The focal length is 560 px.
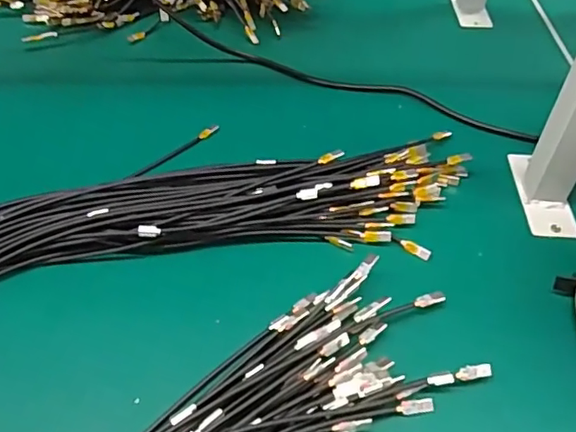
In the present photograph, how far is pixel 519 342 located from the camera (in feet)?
1.324

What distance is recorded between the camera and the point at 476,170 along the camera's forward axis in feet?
1.720

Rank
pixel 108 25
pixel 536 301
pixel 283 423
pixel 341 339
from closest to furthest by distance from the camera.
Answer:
1. pixel 283 423
2. pixel 341 339
3. pixel 536 301
4. pixel 108 25

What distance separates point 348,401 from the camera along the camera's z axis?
36.0 cm

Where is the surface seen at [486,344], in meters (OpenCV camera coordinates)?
(0.138, 0.089, 0.403)

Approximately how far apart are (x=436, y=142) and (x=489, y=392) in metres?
0.251

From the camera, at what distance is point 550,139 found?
0.457 m

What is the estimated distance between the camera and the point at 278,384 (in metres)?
0.365

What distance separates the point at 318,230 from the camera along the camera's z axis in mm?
467

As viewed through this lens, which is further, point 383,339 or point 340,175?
point 340,175

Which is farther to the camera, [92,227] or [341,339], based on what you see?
[92,227]

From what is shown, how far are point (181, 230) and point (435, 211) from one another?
218 mm

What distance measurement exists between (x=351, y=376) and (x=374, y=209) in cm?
15.7

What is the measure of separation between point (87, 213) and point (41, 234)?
39mm

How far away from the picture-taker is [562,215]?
1.597ft

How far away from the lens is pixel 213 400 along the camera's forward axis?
0.353 meters

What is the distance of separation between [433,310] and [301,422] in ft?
0.435

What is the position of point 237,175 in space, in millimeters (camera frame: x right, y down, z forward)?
(-44, -36, 483)

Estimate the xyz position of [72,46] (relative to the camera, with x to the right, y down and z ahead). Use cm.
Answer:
(-27.1, -21.2, 68.9)

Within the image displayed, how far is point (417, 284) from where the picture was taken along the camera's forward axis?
437 millimetres

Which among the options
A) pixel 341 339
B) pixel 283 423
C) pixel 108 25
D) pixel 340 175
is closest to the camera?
pixel 283 423

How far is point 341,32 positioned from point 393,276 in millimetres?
392

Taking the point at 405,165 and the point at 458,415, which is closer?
the point at 458,415
